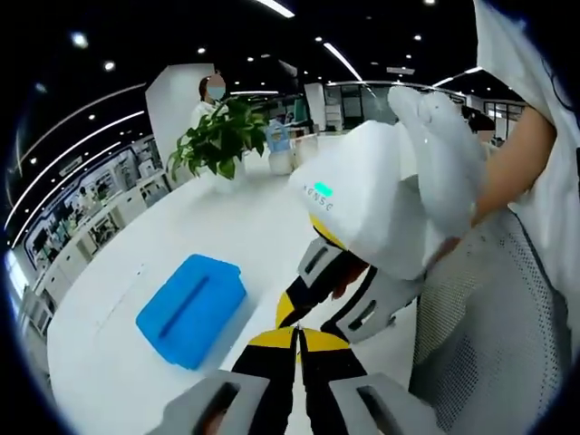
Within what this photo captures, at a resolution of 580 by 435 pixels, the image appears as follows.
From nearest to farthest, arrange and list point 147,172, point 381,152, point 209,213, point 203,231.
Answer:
point 381,152 → point 203,231 → point 209,213 → point 147,172

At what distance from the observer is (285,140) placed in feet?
2.124

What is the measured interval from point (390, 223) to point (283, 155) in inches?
25.89

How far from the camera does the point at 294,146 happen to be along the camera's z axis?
2.081ft

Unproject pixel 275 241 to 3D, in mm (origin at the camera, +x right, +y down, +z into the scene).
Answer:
(-47, 18, 386)

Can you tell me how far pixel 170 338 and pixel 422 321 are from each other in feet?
1.246

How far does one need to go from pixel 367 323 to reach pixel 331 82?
5.885 metres

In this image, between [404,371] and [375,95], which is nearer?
[404,371]

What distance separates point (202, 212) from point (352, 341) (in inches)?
23.45

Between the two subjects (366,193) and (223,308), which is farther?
(223,308)

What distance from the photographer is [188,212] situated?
0.599m

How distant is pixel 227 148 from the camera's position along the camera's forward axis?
1.760ft

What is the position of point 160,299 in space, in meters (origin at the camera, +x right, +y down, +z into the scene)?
(-0.228, 0.110, 0.238)

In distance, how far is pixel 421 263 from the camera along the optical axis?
7.3 cm

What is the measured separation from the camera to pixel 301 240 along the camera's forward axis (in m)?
0.375

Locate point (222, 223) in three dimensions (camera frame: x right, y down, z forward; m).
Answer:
(-0.208, -0.026, 0.487)

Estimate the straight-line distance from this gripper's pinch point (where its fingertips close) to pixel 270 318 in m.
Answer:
0.151

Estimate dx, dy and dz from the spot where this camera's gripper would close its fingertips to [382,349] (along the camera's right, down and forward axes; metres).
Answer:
(0.097, 0.081, 0.066)

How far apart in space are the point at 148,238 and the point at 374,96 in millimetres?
5862

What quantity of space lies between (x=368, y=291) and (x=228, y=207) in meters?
0.534

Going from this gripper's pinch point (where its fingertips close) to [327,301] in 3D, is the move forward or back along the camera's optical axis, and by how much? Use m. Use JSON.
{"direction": "forward", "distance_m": 0.139}

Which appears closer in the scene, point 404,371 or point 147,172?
point 404,371

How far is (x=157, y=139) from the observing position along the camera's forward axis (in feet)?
7.109

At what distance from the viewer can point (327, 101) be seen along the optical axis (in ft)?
14.683

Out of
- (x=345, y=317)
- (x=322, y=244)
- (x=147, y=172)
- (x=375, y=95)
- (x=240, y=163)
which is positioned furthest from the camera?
(x=375, y=95)

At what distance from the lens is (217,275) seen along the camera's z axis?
0.302m

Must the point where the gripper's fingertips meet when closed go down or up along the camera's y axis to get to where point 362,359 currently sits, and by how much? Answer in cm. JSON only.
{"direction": "down", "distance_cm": 8.9}
